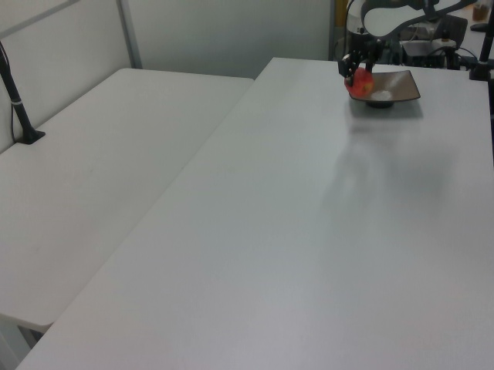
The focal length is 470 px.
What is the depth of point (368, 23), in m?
1.043
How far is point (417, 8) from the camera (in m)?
0.971
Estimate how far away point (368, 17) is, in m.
1.035
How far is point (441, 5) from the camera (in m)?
0.945
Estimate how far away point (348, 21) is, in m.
1.188
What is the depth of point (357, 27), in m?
1.173
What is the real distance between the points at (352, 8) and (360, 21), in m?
0.036
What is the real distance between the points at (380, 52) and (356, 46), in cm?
11.3
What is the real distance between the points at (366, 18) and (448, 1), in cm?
17.3
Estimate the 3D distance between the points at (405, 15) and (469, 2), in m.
0.124
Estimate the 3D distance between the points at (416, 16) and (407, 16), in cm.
1.7
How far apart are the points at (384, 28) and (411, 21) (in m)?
0.060
